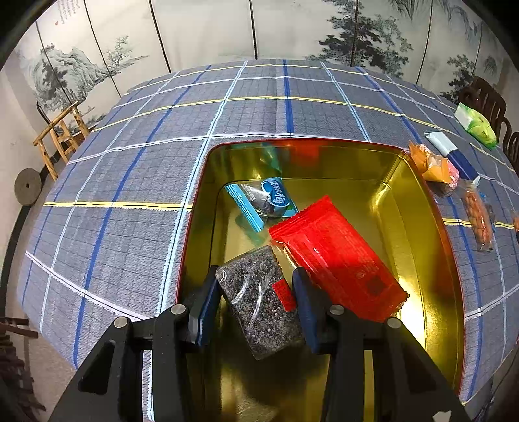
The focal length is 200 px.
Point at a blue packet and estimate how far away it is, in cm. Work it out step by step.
Pixel: (260, 200)
Opposite edges: (240, 210), (284, 187)
Size in the image = sqrt((284 - 240)^2 + (210 - 187)^2) = 50 px
Real size: about 4.0 cm
Distance from the camera = focal length * real size / size in the image = 200 * 4.0 / 50 = 16.0 cm
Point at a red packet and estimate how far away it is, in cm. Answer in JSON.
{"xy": [321, 241], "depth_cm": 14.0}
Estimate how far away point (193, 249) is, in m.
0.12
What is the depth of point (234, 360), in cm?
11.4
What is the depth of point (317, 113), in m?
0.25
